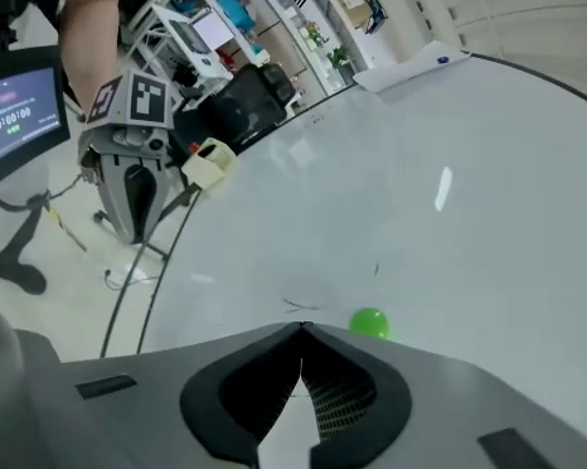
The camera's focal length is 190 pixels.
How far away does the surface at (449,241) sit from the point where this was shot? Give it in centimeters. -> Depth: 13.1 centimeters.
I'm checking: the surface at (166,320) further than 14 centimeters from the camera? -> yes
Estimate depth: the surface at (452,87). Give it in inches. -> About 8.5 inches.
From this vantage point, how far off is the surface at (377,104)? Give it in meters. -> Looks like 0.307 meters.
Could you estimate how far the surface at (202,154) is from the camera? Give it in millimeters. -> Looks like 516 millimeters.
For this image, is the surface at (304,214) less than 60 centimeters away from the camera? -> yes
